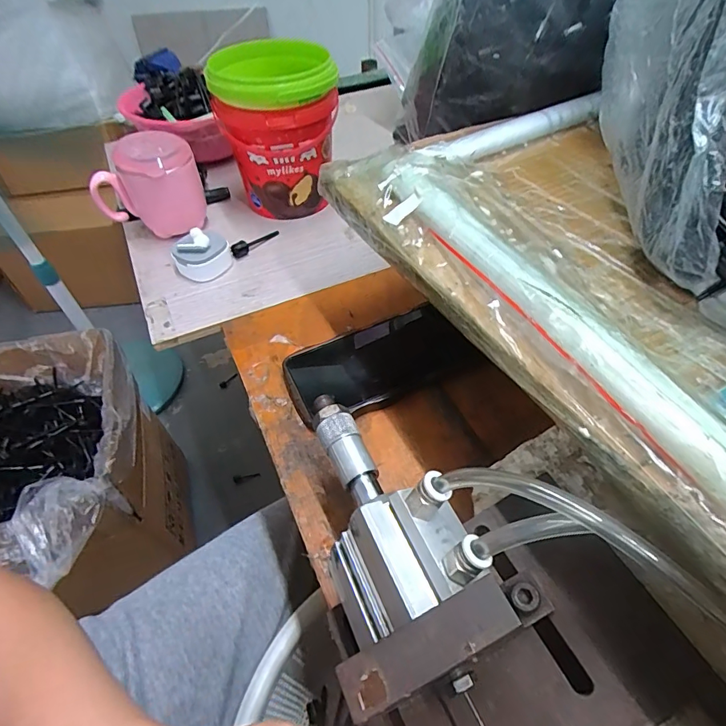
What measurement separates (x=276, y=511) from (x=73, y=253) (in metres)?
1.145

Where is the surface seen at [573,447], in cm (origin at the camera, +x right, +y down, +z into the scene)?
(12.5, 5.0, 26.3)

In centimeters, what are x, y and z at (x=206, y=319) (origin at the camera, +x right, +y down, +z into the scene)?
(-15.2, -4.2, 42.9)

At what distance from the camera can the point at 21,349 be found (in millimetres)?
785

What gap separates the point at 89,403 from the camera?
823 mm

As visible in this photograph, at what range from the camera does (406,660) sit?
0.534 ft

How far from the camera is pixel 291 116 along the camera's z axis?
17.21 inches

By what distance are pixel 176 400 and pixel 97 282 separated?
1.553 ft

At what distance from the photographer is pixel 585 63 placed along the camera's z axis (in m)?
0.364

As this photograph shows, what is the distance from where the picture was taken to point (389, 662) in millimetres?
164

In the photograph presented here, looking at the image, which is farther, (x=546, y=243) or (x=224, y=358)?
(x=224, y=358)

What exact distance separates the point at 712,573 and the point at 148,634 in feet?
1.318

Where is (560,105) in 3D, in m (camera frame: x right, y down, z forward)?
(0.158, -0.206, 0.354)

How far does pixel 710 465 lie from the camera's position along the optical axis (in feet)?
0.491

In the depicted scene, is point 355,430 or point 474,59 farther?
point 474,59

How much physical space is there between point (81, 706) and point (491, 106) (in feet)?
1.606

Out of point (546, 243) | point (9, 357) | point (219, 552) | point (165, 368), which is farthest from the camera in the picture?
point (165, 368)

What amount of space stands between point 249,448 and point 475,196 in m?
1.005

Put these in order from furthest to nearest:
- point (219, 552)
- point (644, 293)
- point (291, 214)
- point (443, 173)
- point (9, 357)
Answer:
point (9, 357) > point (291, 214) > point (219, 552) > point (443, 173) > point (644, 293)

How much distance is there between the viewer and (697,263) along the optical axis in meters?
0.198

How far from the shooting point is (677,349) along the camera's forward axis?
204mm

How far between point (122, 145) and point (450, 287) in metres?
0.430

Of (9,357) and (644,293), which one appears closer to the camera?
(644,293)
